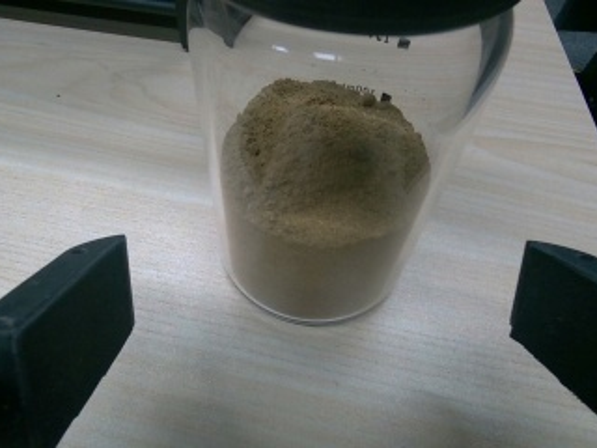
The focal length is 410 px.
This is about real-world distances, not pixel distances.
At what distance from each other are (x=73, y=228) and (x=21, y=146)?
75mm

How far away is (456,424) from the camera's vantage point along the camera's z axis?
0.14m

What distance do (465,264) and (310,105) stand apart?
0.13m

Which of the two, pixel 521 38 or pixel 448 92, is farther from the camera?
pixel 521 38

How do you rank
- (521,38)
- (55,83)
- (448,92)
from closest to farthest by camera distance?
1. (448,92)
2. (55,83)
3. (521,38)

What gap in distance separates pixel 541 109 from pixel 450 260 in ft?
0.52

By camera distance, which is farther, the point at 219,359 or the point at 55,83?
the point at 55,83

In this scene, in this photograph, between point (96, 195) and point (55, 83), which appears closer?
point (96, 195)

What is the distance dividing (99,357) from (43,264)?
0.12 m

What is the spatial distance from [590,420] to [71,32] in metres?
0.39

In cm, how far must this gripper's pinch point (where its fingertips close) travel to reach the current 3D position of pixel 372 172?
2.6

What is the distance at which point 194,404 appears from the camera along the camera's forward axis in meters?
0.14

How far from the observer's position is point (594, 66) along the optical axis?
6.120 ft

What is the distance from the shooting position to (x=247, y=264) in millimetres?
146

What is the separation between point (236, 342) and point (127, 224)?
8.0 cm

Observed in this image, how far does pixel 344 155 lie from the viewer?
0.10m

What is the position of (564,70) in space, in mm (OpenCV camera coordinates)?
(199, -115, 310)

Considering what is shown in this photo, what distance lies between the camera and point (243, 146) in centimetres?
10.3

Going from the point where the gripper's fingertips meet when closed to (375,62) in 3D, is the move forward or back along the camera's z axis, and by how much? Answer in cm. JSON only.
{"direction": "back", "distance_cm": 2.5}

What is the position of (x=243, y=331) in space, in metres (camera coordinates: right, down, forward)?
(-0.022, 0.042, 0.158)

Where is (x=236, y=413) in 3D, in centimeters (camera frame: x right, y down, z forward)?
(-2.1, 6.5, 13.7)

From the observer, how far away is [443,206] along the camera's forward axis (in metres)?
0.21

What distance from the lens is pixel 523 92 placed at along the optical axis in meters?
0.29

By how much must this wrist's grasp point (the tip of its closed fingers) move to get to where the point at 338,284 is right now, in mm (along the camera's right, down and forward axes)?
(9, 14, 25)

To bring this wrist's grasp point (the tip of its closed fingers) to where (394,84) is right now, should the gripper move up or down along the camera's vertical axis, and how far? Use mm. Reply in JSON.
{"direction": "up", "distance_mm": 37}

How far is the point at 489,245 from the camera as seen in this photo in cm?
19.5

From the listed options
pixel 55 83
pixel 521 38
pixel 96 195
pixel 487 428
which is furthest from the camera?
pixel 521 38
